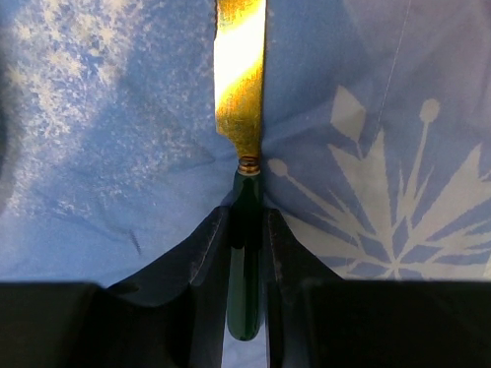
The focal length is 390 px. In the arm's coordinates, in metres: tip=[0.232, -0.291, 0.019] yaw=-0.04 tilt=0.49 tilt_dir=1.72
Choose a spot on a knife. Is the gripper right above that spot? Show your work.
Knife: at (240, 38)
Where the gripper would land: (247, 216)
Error right in the image ~ -0.002 m
Error up in the image ~ 0.066 m
Image right, in the arm's axes = (cos(yaw), sin(yaw)) = (cos(-0.04), sin(-0.04)) = (0.999, -0.040)
Image up, in the arm's axes = (-sin(yaw), cos(yaw)) = (0.040, 0.999)
Move = error right * image right + error up * image up = -0.002 * (0.999, -0.040) + 0.066 * (0.040, 0.999) = (0.001, 0.066) m
Goal = tip + move = (0.232, -0.291) + (0.001, 0.066) = (0.233, -0.225) m
Length of the move = sqrt(0.001**2 + 0.066**2) = 0.066 m
Lined up (within 0.02 m)? 0.066 >= 0.02, so no
